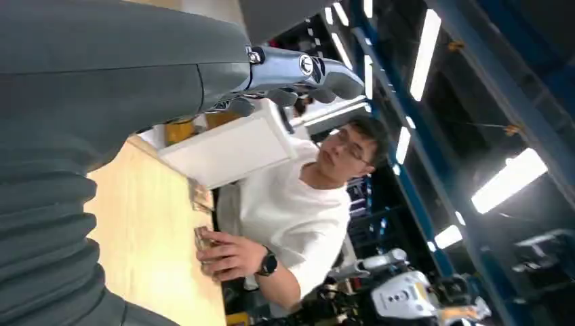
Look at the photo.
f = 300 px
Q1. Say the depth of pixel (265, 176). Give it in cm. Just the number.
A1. 95.5

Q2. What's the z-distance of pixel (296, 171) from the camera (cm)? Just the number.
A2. 94.4

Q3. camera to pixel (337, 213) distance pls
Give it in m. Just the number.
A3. 0.899

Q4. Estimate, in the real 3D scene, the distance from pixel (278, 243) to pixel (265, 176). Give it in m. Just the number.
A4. 0.215

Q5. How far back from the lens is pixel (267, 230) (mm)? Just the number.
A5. 902

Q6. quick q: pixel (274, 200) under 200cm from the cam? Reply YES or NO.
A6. YES

